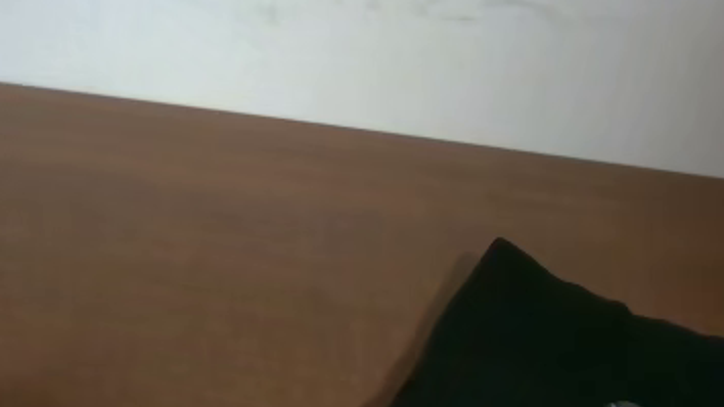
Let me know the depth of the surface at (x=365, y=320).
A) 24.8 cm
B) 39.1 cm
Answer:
B
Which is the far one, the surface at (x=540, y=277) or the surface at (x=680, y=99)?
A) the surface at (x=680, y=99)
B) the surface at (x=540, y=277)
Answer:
A
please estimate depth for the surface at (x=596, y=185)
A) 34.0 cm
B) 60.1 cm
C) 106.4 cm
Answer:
B
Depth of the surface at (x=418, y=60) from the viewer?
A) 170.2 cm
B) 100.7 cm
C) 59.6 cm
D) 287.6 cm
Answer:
C
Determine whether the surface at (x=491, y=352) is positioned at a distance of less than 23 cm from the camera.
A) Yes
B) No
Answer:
B
